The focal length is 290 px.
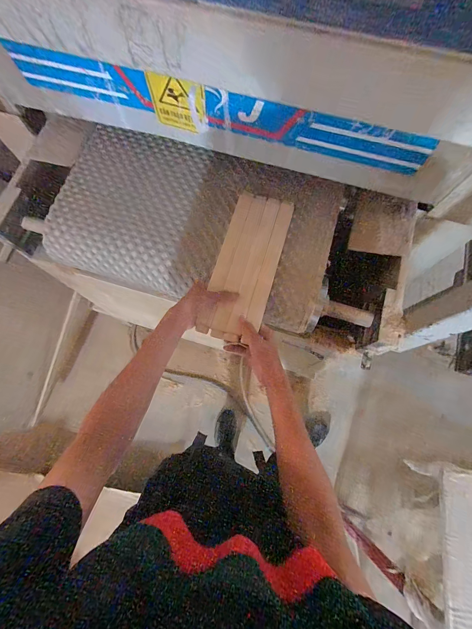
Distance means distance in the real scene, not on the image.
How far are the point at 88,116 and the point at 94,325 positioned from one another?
1.125 m

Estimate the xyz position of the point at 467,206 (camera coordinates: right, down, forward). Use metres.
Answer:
(0.439, -0.205, 0.545)

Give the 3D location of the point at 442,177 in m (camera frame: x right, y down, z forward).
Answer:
(0.355, -0.236, 0.496)

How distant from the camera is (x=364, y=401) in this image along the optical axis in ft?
4.476

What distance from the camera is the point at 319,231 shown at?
632 mm

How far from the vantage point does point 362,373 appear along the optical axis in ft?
4.438

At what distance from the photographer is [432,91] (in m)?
0.198

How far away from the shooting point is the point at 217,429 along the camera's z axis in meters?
1.392

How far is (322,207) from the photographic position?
25.66 inches

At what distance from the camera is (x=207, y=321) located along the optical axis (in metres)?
0.548

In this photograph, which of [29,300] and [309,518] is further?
[309,518]

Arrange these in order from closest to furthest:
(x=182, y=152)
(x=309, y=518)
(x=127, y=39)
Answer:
(x=127, y=39) → (x=182, y=152) → (x=309, y=518)

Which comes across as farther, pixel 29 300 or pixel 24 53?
pixel 29 300

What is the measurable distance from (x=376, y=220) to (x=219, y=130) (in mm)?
399

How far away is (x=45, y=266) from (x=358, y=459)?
149.7 centimetres

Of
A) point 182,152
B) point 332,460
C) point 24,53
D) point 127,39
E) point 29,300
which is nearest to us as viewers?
point 127,39

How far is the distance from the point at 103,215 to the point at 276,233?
390mm

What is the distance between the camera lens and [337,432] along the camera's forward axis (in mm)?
1369

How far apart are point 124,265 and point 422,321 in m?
0.625

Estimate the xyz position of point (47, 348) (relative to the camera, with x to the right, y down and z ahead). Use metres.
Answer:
(-0.803, 0.143, 1.225)

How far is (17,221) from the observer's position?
72.6 centimetres

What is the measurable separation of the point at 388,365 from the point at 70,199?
1.379m

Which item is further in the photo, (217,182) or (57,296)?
(57,296)
